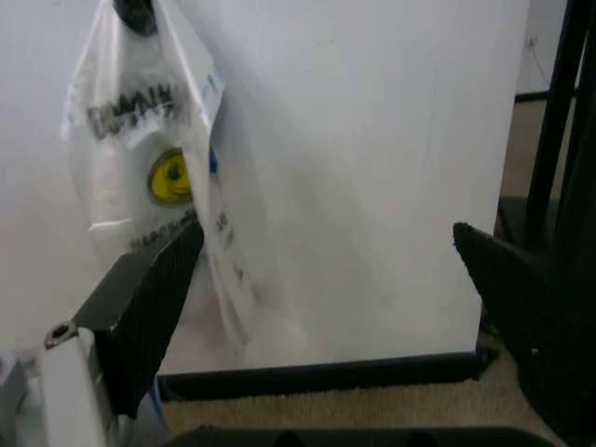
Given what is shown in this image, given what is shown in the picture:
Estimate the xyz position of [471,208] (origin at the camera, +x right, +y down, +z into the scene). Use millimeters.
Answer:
(284, -22, 482)

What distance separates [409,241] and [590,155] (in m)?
0.259

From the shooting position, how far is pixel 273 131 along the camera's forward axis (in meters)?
0.452

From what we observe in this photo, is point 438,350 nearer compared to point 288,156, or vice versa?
point 288,156

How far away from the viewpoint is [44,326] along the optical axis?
0.577 meters

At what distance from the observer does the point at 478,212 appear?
0.484 meters

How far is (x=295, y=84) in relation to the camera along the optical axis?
431 mm

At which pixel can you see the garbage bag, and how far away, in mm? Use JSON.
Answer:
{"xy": [153, 168], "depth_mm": 431}

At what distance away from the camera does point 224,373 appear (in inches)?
23.81

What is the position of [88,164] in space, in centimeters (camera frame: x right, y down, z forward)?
(-29.5, -6.7, 42.9)

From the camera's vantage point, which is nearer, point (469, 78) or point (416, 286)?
point (469, 78)

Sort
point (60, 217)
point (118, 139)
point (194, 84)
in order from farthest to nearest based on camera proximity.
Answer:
1. point (60, 217)
2. point (118, 139)
3. point (194, 84)

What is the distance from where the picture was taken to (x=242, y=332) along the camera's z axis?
1.413ft

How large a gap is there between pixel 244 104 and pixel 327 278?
10.04 inches

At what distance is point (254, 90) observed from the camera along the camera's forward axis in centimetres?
43.5

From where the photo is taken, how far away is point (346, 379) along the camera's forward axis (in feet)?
1.953

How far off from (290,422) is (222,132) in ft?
1.365

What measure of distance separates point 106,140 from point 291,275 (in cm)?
31.8
